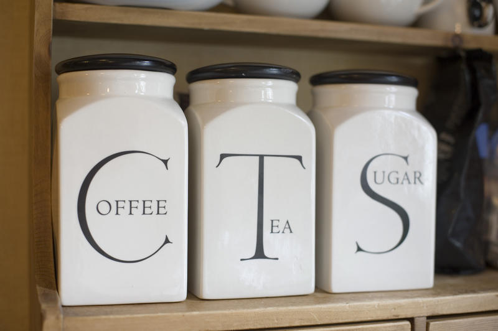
[INFO] the jar lid at (x=115, y=63) distance from lens: 61 cm
[INFO] the surface at (x=208, y=8) depth: 69 cm
[INFO] the white ceramic canister at (x=119, y=181) distance to camera: 61 cm
[INFO] measured depth of the surface at (x=22, y=10): 76 cm
[INFO] straight-line distance the white ceramic canister at (x=119, y=181) to the jar lid at (x=115, y=63): 9 cm
[INFO] the surface at (x=4, y=249) depth value: 75 cm
[INFO] depth at the surface at (x=399, y=228): 67 cm
